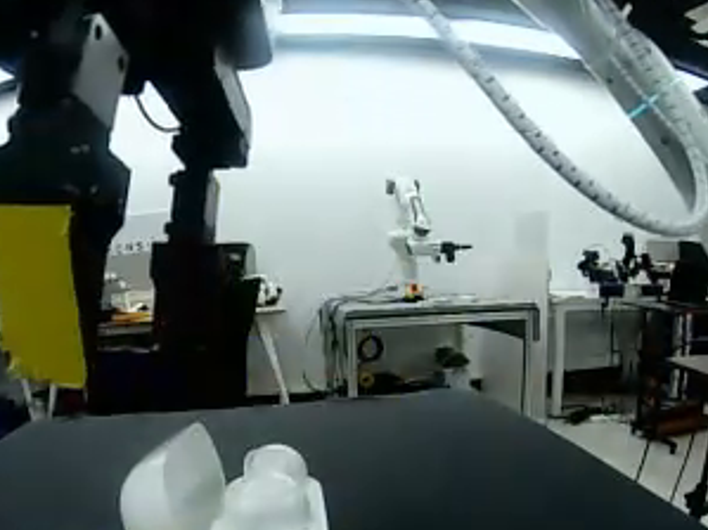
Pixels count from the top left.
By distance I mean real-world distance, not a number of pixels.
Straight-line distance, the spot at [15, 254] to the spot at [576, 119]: 404 centimetres.
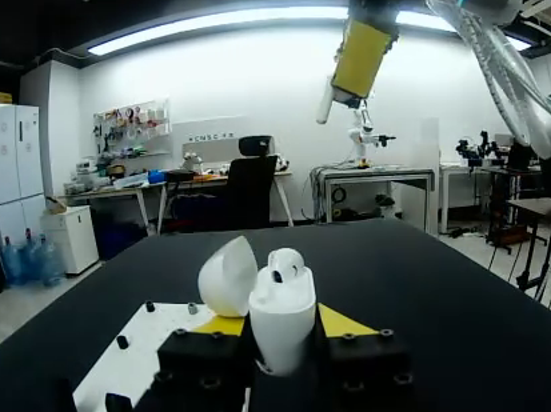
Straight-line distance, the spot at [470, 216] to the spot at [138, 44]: 492 centimetres.
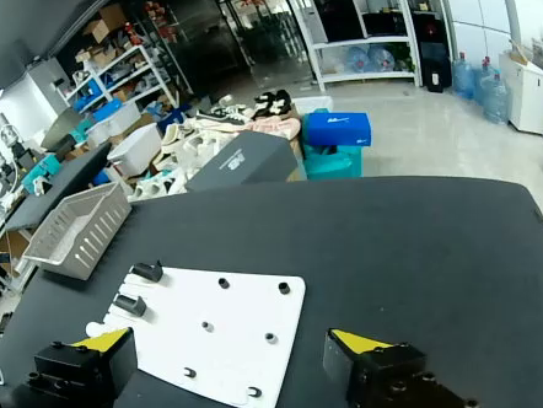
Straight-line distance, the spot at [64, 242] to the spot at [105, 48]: 376 centimetres.
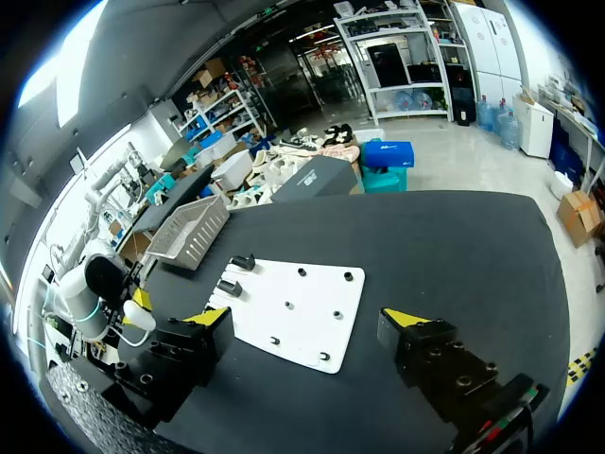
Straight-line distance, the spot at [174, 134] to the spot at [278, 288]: 540 centimetres.
